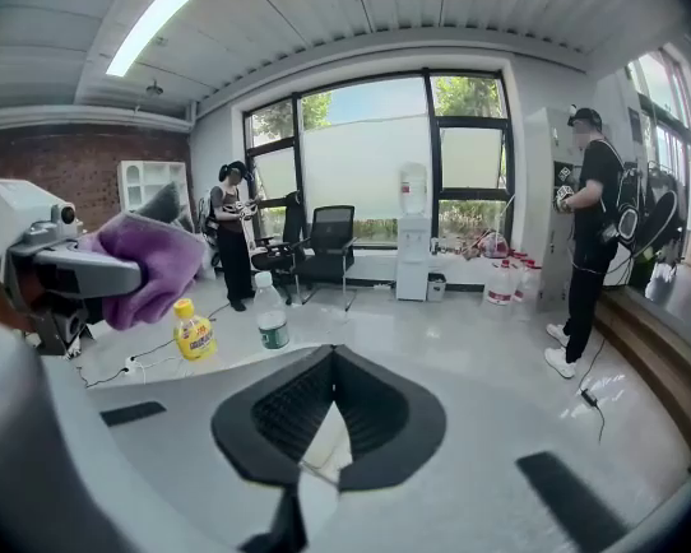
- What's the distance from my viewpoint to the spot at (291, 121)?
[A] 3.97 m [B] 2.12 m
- B
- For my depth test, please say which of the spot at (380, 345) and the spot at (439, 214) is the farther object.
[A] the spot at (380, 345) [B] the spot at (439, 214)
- B
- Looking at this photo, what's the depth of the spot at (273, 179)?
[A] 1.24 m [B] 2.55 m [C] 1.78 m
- B
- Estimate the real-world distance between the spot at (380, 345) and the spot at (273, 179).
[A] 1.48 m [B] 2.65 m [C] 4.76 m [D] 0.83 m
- B
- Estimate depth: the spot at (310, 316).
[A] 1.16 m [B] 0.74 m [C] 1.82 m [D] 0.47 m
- C
